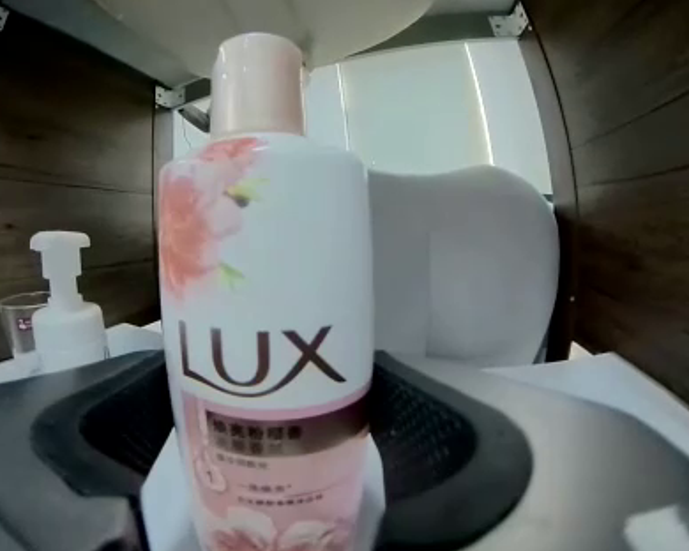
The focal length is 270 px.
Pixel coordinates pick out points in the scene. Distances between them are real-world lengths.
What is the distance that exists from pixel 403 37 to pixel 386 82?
9.489 feet

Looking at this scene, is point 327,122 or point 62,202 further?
point 327,122

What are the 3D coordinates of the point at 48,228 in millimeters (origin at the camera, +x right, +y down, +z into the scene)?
(-428, -47, 236)

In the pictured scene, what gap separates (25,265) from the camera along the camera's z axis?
207 millimetres

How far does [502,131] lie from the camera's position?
2563 millimetres

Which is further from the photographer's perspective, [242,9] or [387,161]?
[387,161]

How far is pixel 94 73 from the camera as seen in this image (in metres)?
0.246

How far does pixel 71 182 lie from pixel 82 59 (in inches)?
9.32

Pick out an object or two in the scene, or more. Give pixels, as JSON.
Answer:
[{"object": "white pump dispenser bottle", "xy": [64, 309]}, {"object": "clear glass cup", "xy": [23, 324]}, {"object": "pale pink cap", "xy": [258, 87]}]

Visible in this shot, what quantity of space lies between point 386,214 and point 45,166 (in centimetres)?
49.1

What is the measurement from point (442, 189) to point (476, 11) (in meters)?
0.380

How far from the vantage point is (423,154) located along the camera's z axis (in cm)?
277.4

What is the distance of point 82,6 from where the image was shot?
0.446 ft

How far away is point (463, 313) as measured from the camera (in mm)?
313

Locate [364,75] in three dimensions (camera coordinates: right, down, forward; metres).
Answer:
(0.364, -2.280, 2.626)

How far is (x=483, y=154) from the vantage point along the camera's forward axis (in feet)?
8.859

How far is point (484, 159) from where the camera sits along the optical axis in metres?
2.711

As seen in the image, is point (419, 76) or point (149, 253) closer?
point (149, 253)
